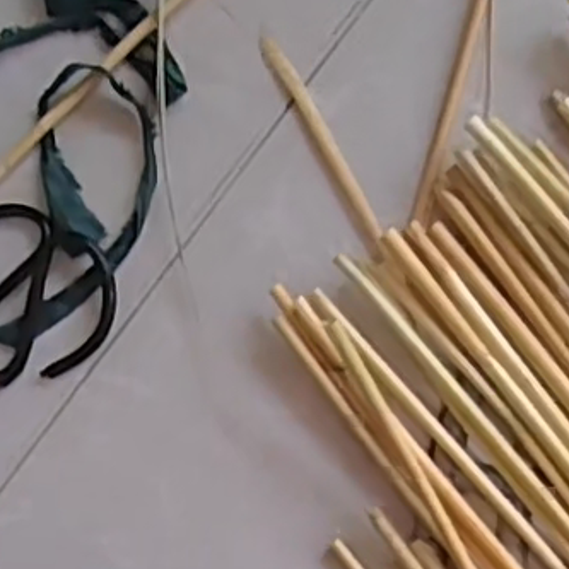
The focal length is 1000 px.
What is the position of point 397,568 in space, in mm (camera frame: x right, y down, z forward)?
(59, 147, 508)

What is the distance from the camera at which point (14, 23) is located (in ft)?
1.859

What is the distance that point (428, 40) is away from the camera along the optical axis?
0.547 meters

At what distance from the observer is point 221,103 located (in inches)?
21.70

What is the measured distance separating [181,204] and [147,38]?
3.59 inches

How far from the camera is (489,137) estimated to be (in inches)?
20.34

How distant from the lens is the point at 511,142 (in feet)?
1.714

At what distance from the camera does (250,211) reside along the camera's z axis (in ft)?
1.792

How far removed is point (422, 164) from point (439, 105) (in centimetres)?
3.1

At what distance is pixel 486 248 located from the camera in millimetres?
522

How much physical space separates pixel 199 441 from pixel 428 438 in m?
0.122

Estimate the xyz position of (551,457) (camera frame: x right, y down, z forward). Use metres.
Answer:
(0.136, 0.089, 0.512)

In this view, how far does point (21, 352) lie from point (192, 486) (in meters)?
0.120

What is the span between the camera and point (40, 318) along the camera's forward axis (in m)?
0.542

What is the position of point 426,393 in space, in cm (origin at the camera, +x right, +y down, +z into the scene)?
(7.4, 5.8, 52.2)

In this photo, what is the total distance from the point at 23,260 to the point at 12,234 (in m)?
0.017

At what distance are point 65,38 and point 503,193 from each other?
251 mm

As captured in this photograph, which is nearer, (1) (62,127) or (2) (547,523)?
(2) (547,523)

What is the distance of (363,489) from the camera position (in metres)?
0.515
